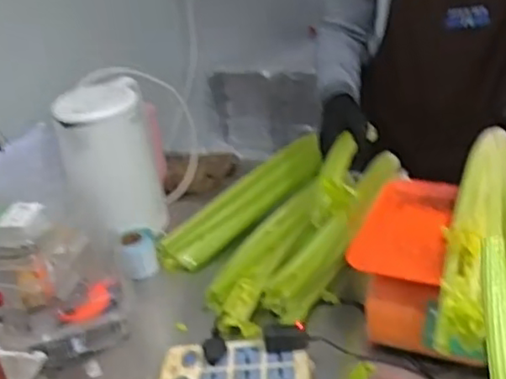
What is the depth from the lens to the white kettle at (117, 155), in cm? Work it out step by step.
Edge pixels: (89, 85), (124, 234)
True size across the line of sight ≈ 24.9 cm
Size in pixels = sqrt((124 - 89)^2 + (234 - 85)^2) = 153 px
Focal length ≈ 640 px
Depth = focal length * true size / size in pixels = 640 * 24.9 / 153 = 104.2 cm
